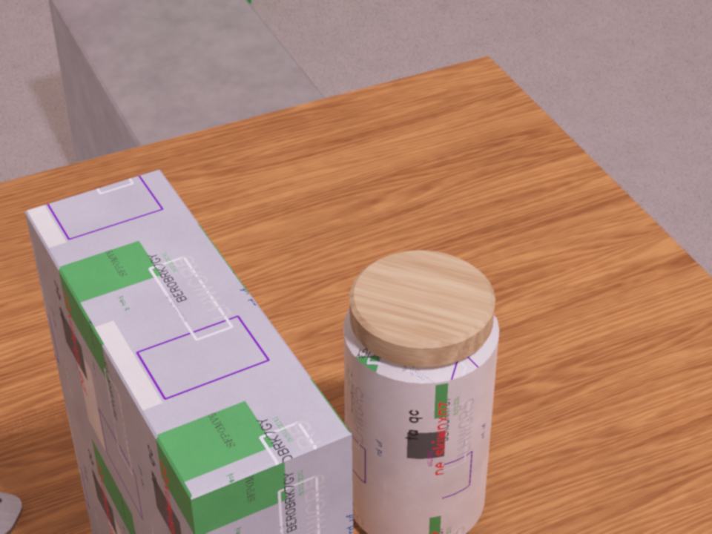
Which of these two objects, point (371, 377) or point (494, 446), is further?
point (494, 446)

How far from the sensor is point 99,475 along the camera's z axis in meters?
0.551

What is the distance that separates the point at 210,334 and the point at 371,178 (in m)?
0.444

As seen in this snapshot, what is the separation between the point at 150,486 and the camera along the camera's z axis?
1.493 feet

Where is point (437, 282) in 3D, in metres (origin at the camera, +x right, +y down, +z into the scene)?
(0.036, 0.007, 0.599)

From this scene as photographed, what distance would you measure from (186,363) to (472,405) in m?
0.191

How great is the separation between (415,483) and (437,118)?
0.378 m

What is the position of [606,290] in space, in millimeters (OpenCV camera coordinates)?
(148, 14, 804)

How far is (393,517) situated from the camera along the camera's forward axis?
2.103 ft

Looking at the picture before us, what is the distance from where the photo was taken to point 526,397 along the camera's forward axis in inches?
29.03

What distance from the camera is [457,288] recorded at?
1.953 ft

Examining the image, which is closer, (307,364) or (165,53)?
(307,364)

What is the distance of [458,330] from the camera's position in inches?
22.64

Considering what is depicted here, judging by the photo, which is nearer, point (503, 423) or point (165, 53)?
point (503, 423)

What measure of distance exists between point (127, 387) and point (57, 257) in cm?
7.3

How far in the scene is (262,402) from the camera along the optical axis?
17.00 inches

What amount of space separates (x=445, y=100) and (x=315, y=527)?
559 mm

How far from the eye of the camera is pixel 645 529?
66.9cm

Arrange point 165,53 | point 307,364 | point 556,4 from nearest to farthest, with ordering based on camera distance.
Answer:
point 307,364 → point 165,53 → point 556,4

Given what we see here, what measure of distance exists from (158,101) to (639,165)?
0.953 m

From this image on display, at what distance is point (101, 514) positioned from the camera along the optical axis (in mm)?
582

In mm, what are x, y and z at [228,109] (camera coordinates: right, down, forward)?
(-177, -218, 1883)

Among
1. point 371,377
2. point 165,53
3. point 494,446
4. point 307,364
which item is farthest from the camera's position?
point 165,53
